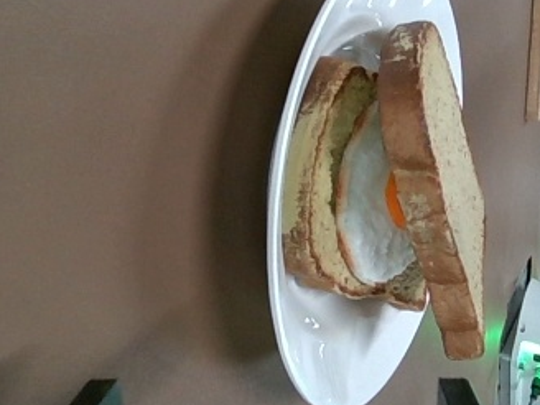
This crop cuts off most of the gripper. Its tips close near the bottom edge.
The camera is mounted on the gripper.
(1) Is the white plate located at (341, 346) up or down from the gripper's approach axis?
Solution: down
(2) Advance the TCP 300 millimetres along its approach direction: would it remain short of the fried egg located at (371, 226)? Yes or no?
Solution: No
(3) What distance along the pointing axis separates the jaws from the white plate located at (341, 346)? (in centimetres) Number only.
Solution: 14.8
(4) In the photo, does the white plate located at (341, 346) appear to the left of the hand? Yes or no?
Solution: No
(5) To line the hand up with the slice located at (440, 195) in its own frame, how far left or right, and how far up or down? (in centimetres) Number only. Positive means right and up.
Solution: [5.9, 4.0]
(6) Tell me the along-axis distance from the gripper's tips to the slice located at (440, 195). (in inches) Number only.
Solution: 3.9
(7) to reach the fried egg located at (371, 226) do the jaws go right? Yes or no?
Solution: Yes
